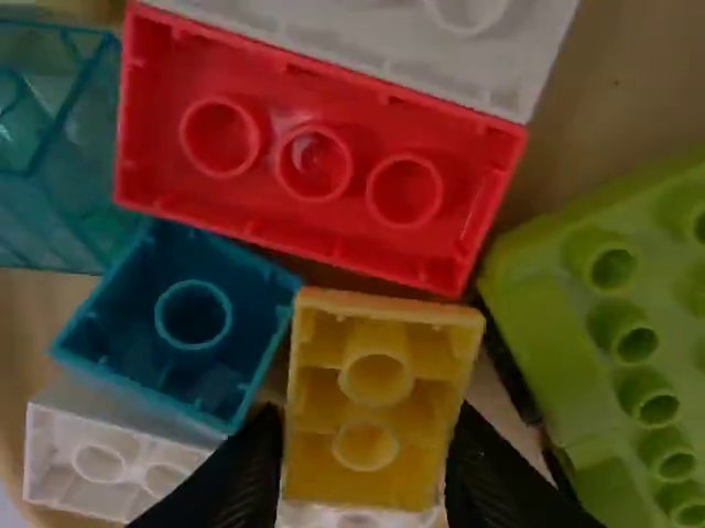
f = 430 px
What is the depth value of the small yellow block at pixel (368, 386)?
3.2 in.
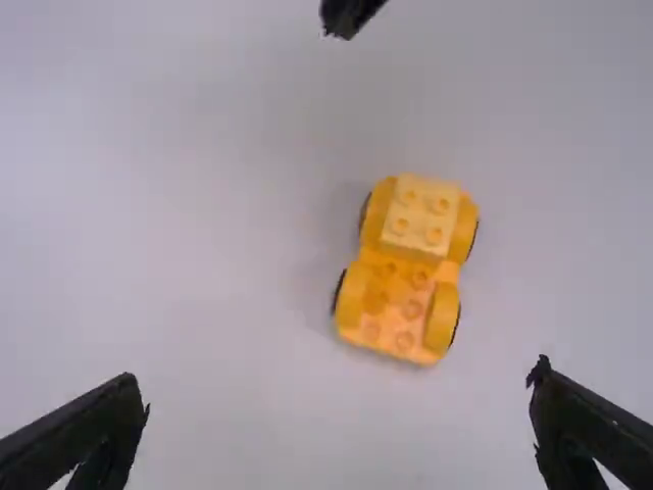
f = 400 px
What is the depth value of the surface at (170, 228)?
9.5 in.
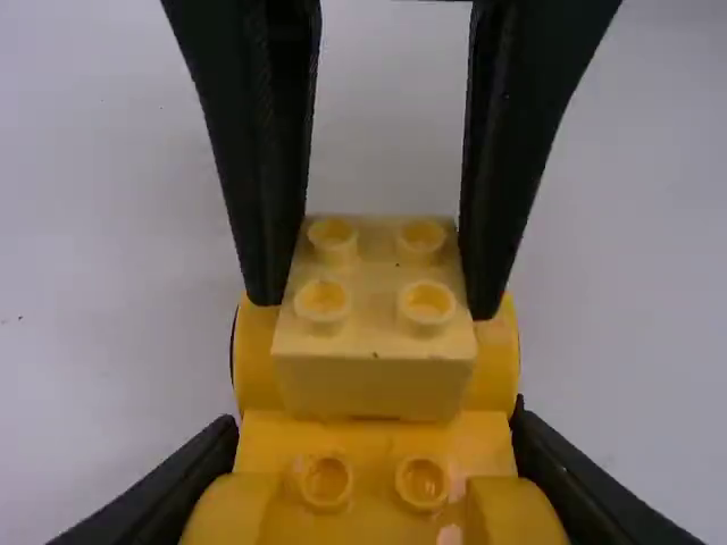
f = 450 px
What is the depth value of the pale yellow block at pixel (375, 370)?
2.7 in.
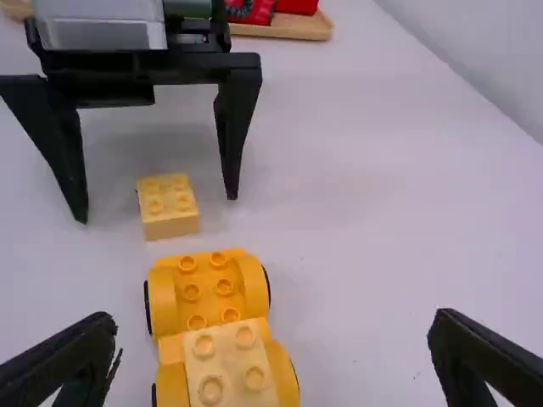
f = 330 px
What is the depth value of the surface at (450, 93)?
16.5 in.
